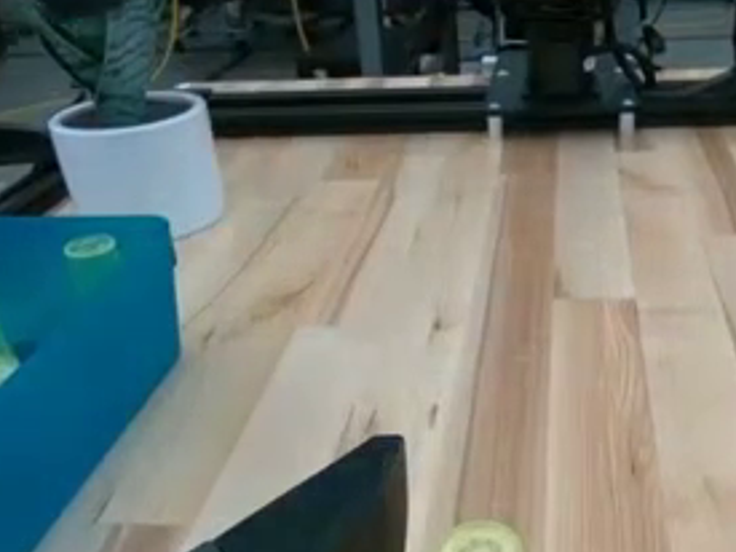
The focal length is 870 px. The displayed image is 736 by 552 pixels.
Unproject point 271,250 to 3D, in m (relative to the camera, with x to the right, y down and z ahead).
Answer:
(-0.057, -0.015, 0.562)

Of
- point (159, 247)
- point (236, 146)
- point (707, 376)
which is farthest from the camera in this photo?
point (236, 146)

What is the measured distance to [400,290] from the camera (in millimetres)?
492

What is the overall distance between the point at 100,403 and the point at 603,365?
8.67 inches

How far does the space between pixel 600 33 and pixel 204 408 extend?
460 millimetres

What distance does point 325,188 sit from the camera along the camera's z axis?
2.151 ft

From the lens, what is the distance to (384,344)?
441 millimetres

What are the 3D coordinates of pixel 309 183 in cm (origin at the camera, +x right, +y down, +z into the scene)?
(-4.1, -6.8, 67.1)

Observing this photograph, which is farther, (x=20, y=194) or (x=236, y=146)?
(x=236, y=146)

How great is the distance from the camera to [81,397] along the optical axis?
1.174ft

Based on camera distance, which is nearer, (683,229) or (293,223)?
(683,229)

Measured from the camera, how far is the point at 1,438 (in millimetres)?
307

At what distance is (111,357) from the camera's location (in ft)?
1.24

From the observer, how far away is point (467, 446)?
0.36 m

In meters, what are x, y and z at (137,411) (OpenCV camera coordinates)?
(-0.101, 0.061, 0.410)

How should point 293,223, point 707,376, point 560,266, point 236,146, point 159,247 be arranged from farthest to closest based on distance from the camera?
point 236,146, point 293,223, point 560,266, point 159,247, point 707,376

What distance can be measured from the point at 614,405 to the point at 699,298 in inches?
4.52

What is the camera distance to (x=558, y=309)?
453 millimetres

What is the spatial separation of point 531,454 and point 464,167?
360 mm

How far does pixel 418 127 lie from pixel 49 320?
388 millimetres

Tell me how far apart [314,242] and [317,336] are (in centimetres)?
12.3

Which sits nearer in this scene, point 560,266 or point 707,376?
point 707,376

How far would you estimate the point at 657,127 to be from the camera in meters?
0.72
